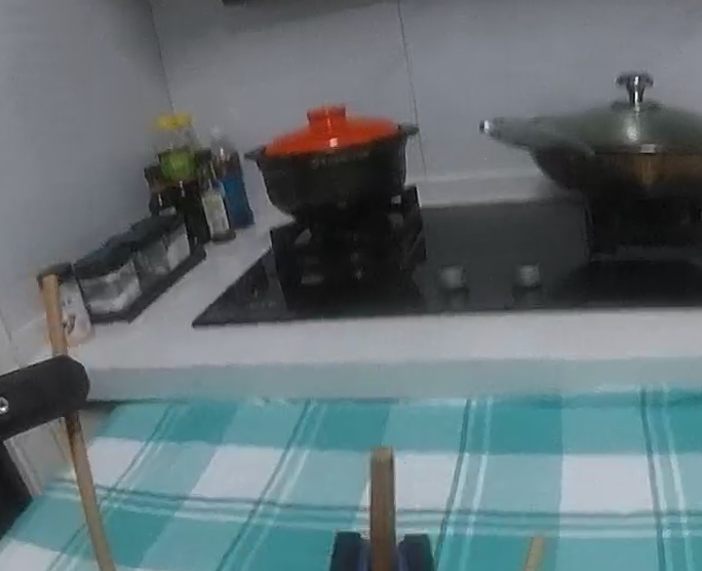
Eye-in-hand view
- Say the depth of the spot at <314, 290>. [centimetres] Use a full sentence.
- The distance from the camera to the spot at <314, 290> is 82.2 cm.
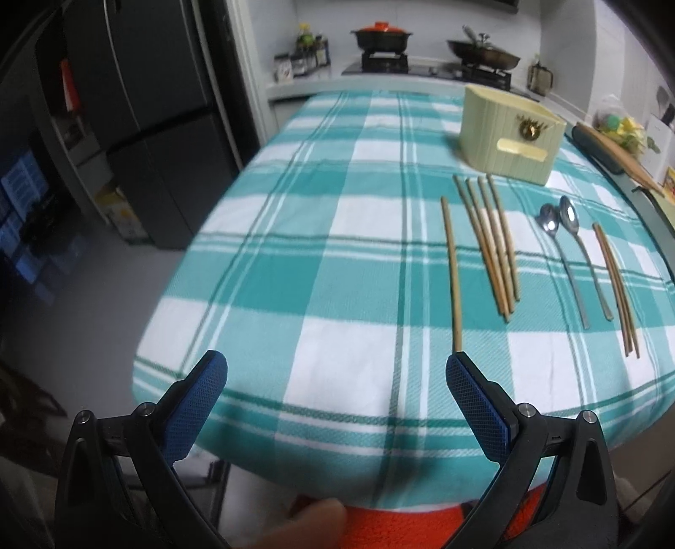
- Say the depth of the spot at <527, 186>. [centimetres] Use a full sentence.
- The distance from the camera to the spot at <527, 186> is 31.3 cm.
